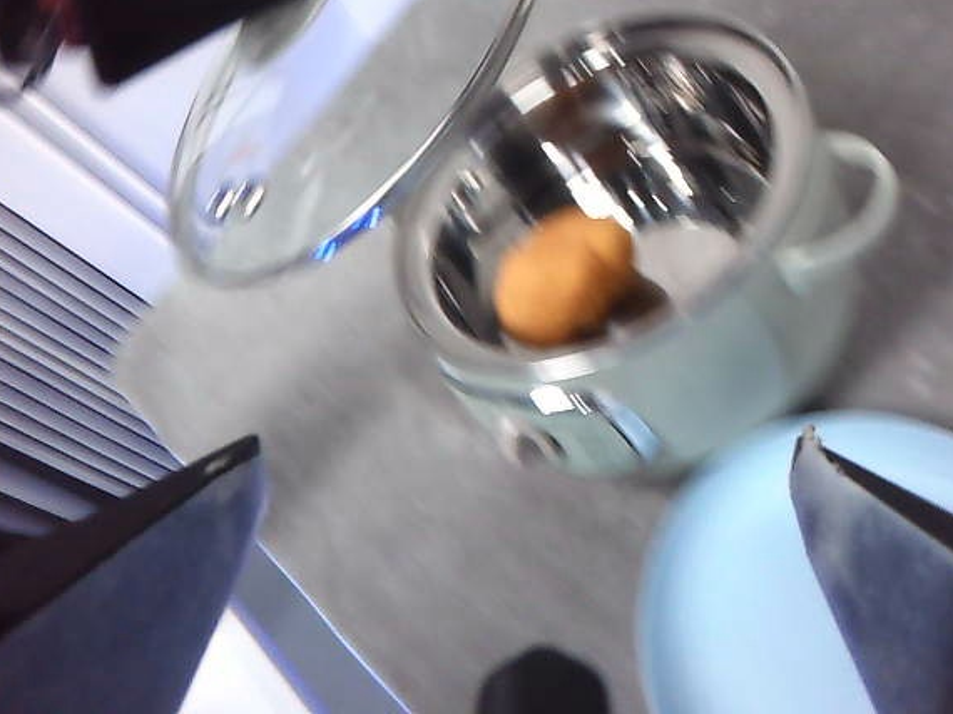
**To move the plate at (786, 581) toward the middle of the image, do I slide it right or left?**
left

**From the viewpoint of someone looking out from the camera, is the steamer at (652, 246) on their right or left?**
right

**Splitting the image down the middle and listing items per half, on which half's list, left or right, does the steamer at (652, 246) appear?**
right

